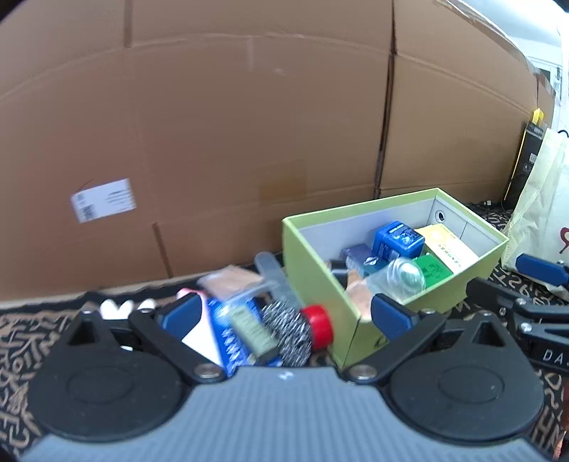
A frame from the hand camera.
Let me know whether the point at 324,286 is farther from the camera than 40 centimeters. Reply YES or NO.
NO
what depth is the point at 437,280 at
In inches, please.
approximately 11.2 inches
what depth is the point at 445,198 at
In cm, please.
approximately 37.3 centimeters
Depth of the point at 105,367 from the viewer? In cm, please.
approximately 5.2 centimeters
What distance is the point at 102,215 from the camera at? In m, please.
approximately 0.270 meters
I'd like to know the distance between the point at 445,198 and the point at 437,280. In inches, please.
approximately 6.4 inches
